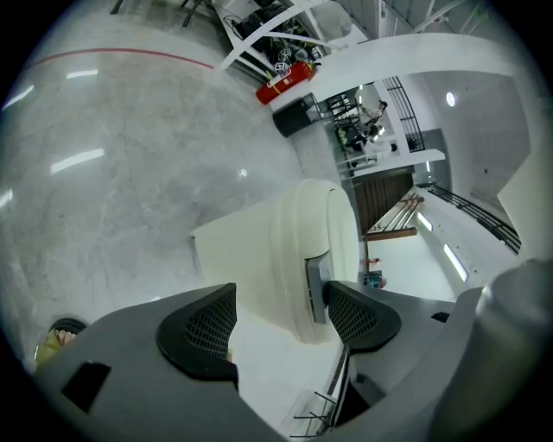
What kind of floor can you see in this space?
A shiny, pale grey floor
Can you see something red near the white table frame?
Yes, a red object
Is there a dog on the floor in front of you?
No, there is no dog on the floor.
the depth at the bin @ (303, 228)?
The bin @ (303, 228) sits about 106 mm away.
